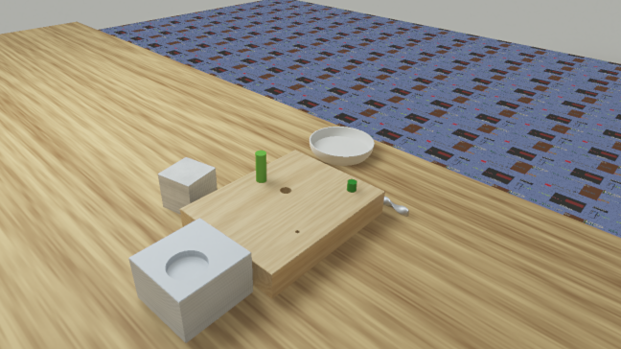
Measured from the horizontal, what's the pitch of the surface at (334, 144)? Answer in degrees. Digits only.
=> 0
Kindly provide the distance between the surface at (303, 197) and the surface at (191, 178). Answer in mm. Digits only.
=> 113
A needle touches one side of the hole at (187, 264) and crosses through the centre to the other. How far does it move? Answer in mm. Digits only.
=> 32
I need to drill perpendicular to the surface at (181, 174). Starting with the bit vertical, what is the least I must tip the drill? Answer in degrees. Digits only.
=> 0
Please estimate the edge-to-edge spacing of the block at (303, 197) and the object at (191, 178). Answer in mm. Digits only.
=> 8
